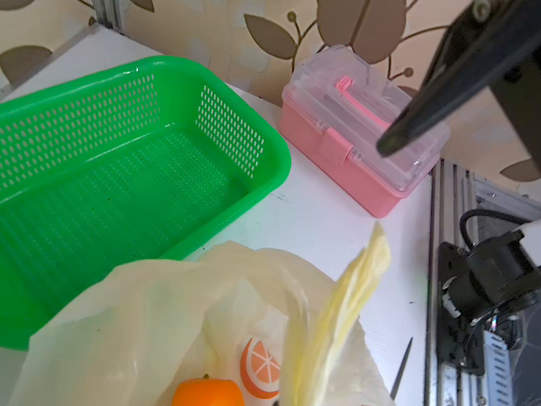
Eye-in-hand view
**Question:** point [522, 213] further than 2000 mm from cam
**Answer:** nope

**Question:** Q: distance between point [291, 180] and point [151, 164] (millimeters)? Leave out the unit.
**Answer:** 219

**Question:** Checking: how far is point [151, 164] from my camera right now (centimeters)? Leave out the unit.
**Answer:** 52.7

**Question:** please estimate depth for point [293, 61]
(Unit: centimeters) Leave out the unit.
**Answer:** 67.6

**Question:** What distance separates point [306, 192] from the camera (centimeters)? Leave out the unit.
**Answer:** 55.9

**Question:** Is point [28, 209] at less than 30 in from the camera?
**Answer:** yep

